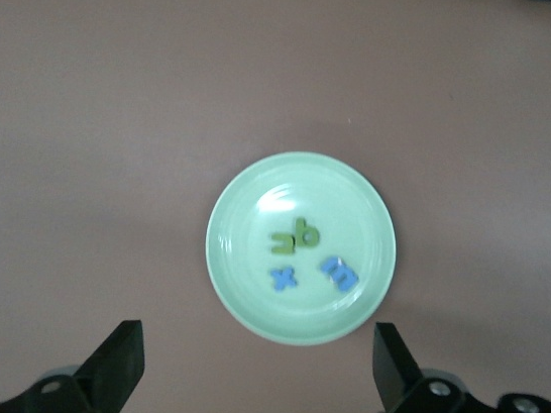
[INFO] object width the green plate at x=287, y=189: 198mm.
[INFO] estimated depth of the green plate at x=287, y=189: 434mm.
